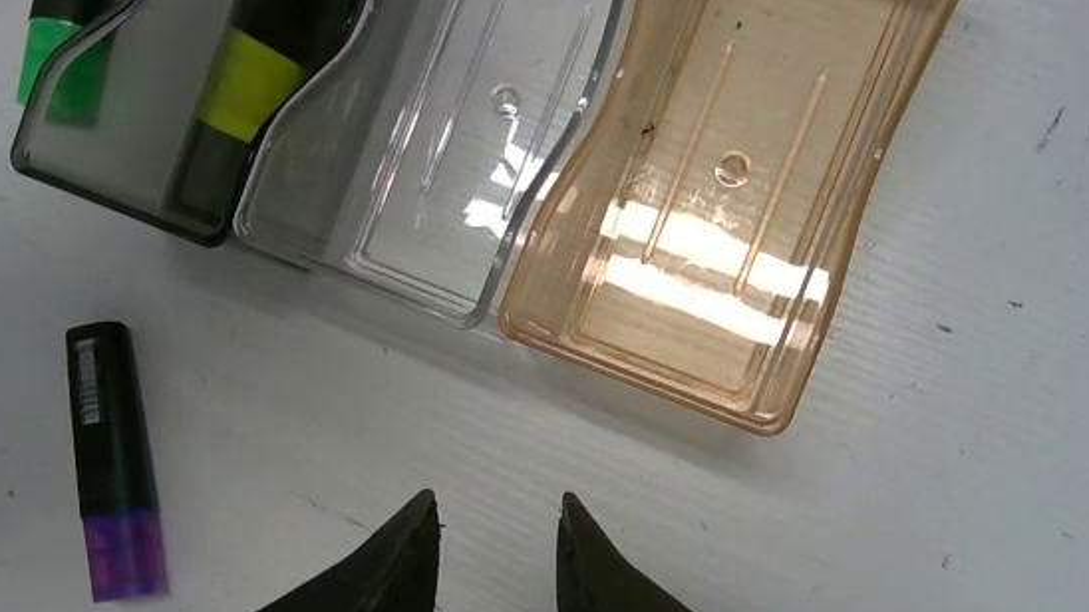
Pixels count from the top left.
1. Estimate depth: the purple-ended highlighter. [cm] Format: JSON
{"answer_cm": 28.8}
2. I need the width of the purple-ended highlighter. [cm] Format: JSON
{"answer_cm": 2.6}
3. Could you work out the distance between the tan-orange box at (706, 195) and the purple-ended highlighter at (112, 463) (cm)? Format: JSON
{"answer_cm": 23.5}
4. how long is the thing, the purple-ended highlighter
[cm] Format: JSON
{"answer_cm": 10.5}
